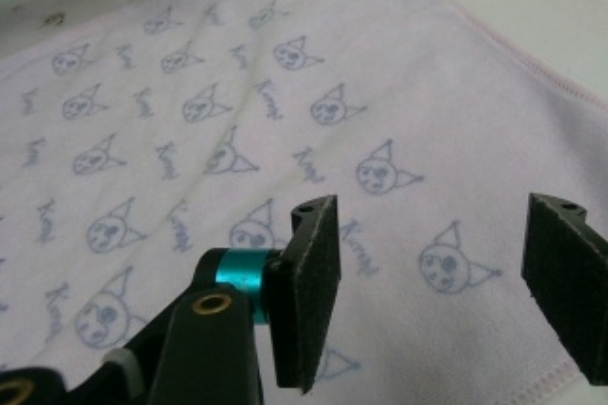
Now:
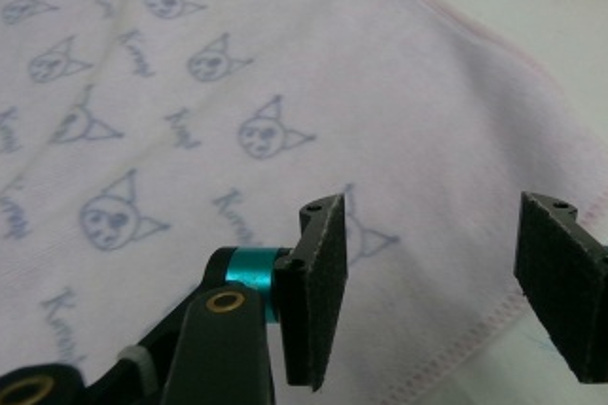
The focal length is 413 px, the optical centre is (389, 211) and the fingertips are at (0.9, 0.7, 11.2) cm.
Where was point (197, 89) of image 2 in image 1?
[319, 132]
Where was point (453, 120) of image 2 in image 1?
[548, 168]
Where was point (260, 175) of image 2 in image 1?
[376, 208]
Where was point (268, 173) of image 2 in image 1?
[382, 207]
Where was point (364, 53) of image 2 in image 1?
[464, 105]
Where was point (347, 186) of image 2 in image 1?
[452, 222]
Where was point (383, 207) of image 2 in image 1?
[486, 243]
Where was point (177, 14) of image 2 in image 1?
[300, 66]
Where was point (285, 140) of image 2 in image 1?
[396, 179]
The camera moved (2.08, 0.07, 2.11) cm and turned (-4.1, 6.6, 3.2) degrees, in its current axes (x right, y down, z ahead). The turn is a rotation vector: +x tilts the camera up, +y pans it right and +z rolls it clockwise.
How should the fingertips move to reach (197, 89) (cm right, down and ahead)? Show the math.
Same point in image 1: (319, 132)
Lens distortion: small
Corrected for the turn = (319, 132) rotated by (4.1, -6.6, -3.2) degrees = (262, 104)
Parallax in x = 262 - 197 = 65 px
Pixels from centre = 262 - 389 = -127 px
Depth = (focal length * move right - pixels from centre * move ahead) / parallax = (413 * 2.08 - (-127) * 2.11) / 65 = (859.04 - (-267.97)) / 65 = 1127.01 / 65 = 17.3 cm
Right of the camera = (x - centre x) * depth / focal length = (197 - 389) * 17.3 / 413 = -8.0 cm
Down from the camera = (y - centre y) * depth / focal length = (89 - 211) * 17.3 / 413 = -5.1 cm
Offset = (right, down, depth) - fingertips = (-8.0, -5.1, 17.3) - (0.9, 0.7, 11.2) = (-8.9, -5.8, 6.1) cm
Between the fingers? no
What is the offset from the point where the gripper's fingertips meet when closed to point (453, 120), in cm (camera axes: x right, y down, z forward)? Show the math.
Same point in image 1: (548, 168)
Lens distortion: small
Corrected for the turn = (548, 168) rotated by (4.1, -6.6, -3.2) degrees = (493, 133)
Parallax in x = 493 - 453 = 40 px
Pixels from centre = 493 - 389 = 104 px
Depth = (focal length * move right - pixels from centre * move ahead) / parallax = (413 * 2.08 - 104 * 2.11) / 40 = (859.04 - 219.44) / 40 = 639.6 / 40 = 16.0 cm
Right of the camera = (x - centre x) * depth / focal length = (453 - 389) * 16.0 / 413 = 2.5 cm
Down from the camera = (y - centre y) * depth / focal length = (120 - 211) * 16.0 / 413 = -3.5 cm
Offset = (right, down, depth) - fingertips = (2.5, -3.5, 16.0) - (0.9, 0.7, 11.2) = (1.6, -4.2, 4.8) cm
Between the fingers? no
